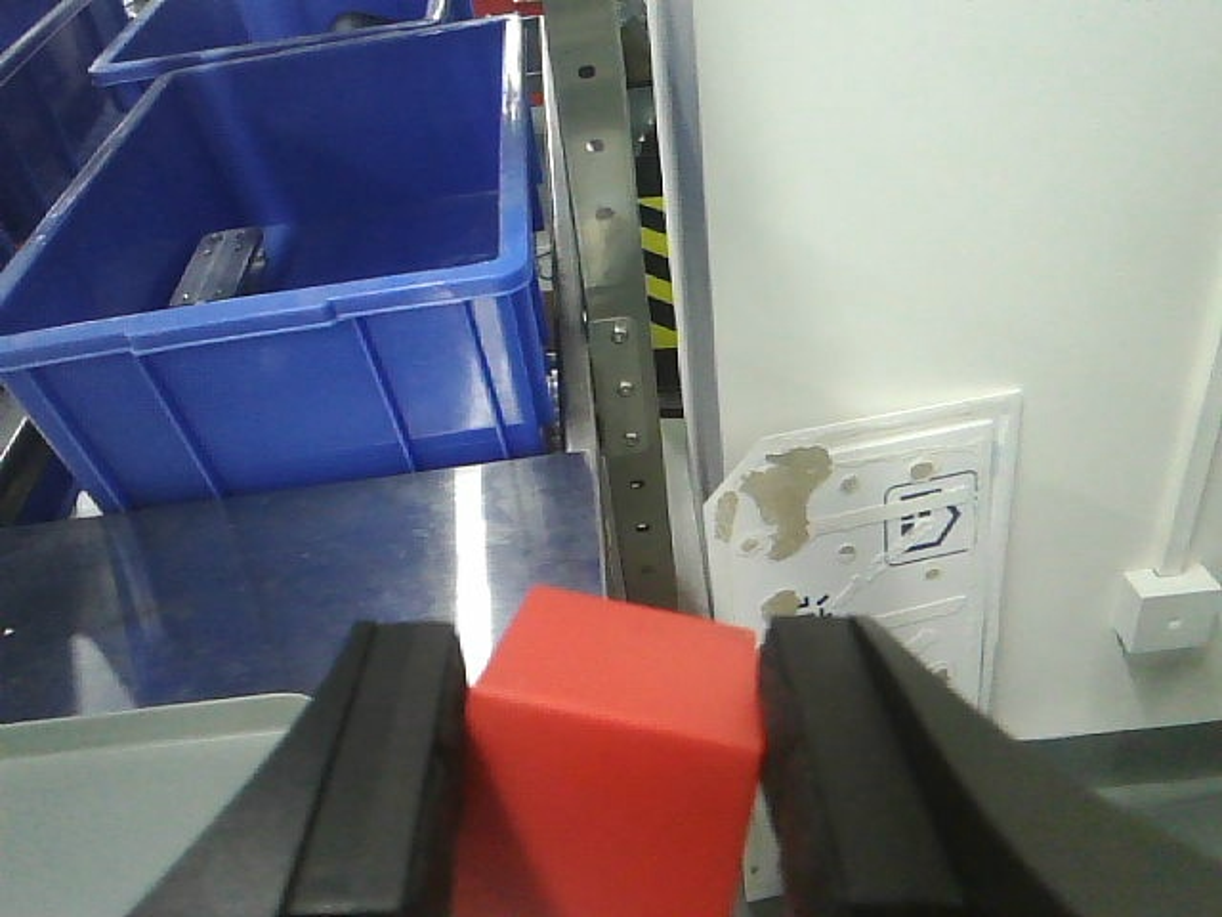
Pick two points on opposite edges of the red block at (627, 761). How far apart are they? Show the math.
Real size ≈ 2.9 cm
Opposite edges: (468, 749), (756, 771)
Apparent size = sqrt((756 - 468)^2 + (771 - 749)^2) = 289 px
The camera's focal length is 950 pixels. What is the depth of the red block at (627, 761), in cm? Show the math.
Distance = focal length * real size / apparent size = 950 * 2.9 / 289 = 9.5 cm
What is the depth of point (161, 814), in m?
0.443
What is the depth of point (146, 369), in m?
0.599
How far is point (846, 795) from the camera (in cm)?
8.0
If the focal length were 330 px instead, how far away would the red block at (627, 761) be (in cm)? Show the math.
Distance = focal length * real size / apparent size = 330 * 2.9 / 289 = 3.3 cm
